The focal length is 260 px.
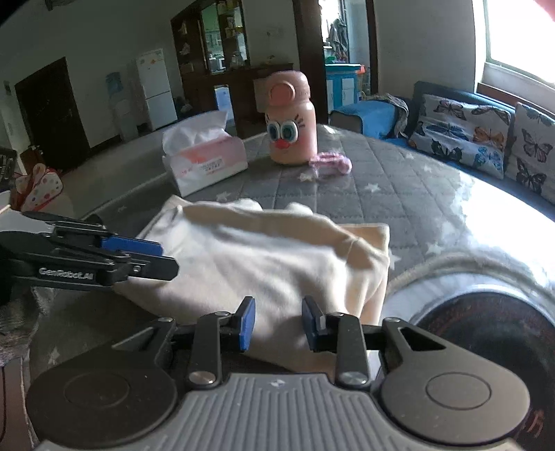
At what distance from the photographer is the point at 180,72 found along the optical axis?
12.082 feet

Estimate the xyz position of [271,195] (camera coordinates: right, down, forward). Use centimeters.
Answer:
(-0.8, -6.1, 34.9)

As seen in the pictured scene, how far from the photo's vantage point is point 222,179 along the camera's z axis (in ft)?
1.312

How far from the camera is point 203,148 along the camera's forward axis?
36.6 centimetres

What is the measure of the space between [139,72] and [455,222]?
458.0 cm

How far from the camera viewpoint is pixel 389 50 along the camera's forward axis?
1411 mm

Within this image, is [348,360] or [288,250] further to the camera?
[288,250]

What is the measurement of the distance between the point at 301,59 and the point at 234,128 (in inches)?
53.40

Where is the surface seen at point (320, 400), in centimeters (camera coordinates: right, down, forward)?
(0.9, 3.5, 4.8)

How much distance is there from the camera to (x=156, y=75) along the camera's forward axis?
3.259 metres

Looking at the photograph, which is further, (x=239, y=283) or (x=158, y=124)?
(x=158, y=124)

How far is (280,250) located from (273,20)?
2881 mm

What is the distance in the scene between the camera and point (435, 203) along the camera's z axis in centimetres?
29.9

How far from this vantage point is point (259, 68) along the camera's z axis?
2235 mm

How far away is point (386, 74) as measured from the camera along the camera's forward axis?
1.548m

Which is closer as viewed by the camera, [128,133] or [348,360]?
[348,360]

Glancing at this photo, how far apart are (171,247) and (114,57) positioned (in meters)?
4.896
